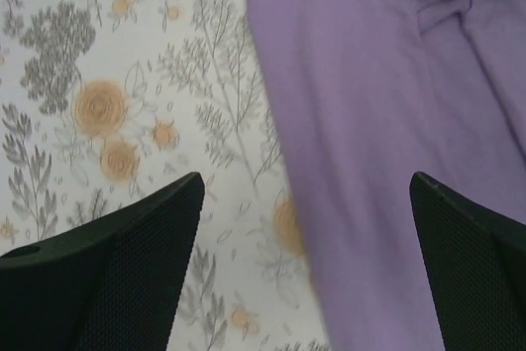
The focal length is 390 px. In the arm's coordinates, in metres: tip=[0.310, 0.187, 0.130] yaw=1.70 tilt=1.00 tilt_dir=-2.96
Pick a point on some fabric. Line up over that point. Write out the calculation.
Fabric: pixel (453, 7)
Going straight down, the gripper lands at: (323, 180)
Offset right in the picture ~ 0.089 m
Offset up in the picture ~ 0.117 m
Picture right, in the arm's axes = (cos(yaw), sin(yaw)) = (cos(1.70), sin(1.70)) = (-0.129, 0.992)
Picture up, in the arm's axes = (-sin(yaw), cos(yaw)) = (-0.992, -0.129)
Move = offset right * picture right + offset up * picture up = 0.089 * (-0.129, 0.992) + 0.117 * (-0.992, -0.129) = (-0.128, 0.073) m
Target = tip + move = (0.310, 0.187) + (-0.128, 0.073) = (0.182, 0.260) m
Distance to move = sqrt((-0.128)**2 + 0.073**2) = 0.147 m
Lined up before the move (within 0.02 m)? 0.147 >= 0.02, so no
